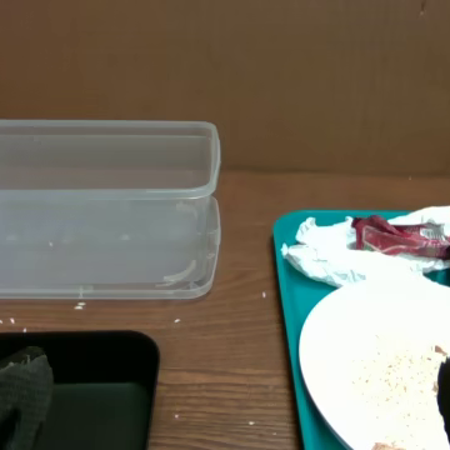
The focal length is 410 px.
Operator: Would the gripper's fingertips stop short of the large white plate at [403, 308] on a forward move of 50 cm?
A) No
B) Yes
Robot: A
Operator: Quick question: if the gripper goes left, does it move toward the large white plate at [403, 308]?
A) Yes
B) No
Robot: B
